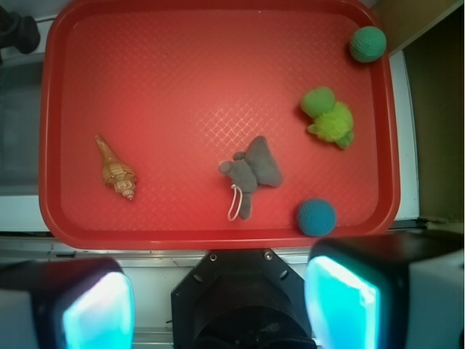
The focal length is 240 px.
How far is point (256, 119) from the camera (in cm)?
27.6
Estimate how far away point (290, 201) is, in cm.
27.3
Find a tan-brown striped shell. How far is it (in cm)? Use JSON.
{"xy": [118, 174], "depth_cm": 23.7}
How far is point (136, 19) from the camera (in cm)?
28.0
